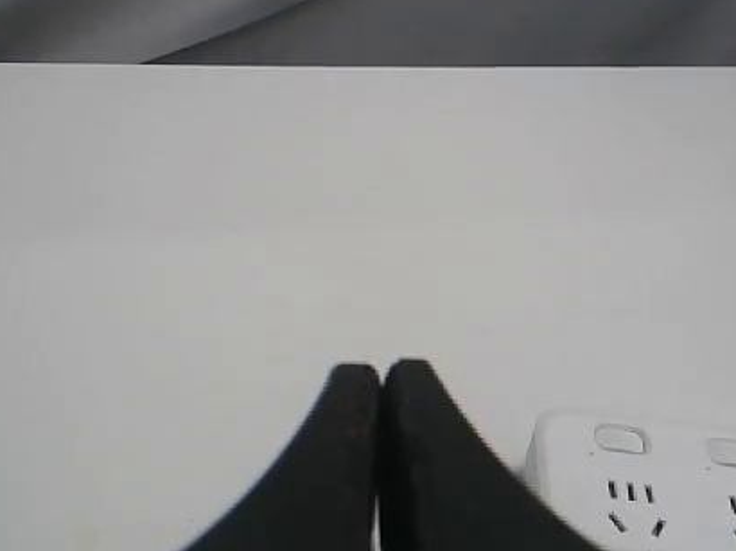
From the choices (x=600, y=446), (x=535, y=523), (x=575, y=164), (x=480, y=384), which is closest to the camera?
(x=535, y=523)

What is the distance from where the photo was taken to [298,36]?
0.920 meters

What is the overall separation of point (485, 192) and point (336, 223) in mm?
92

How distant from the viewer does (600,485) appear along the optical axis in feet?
0.976

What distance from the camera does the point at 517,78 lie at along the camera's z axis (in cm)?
63.4

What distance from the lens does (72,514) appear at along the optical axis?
1.056ft

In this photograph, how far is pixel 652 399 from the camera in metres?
0.372

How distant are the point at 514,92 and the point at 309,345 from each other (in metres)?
0.299

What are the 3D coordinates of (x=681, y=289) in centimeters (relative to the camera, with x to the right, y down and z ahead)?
(15.3, 0.7, 43.4)

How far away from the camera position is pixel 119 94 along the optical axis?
59.6cm

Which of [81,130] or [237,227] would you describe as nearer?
[237,227]

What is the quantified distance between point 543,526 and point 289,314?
34.0 centimetres

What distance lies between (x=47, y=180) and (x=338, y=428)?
1.483 feet

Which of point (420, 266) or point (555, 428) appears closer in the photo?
point (555, 428)

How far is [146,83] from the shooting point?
2.003 ft

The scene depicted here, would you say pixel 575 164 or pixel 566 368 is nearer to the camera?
pixel 566 368

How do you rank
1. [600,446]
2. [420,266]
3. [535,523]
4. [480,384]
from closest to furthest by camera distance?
[535,523] < [600,446] < [480,384] < [420,266]

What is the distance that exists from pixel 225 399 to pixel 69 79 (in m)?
0.340

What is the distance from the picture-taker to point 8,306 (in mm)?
413

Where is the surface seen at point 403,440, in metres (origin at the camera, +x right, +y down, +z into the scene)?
(0.004, 0.017, 0.094)

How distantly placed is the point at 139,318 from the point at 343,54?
1.969ft

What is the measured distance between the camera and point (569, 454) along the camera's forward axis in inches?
12.05

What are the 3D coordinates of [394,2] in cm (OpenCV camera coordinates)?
(2.8, -29.0, 92.6)
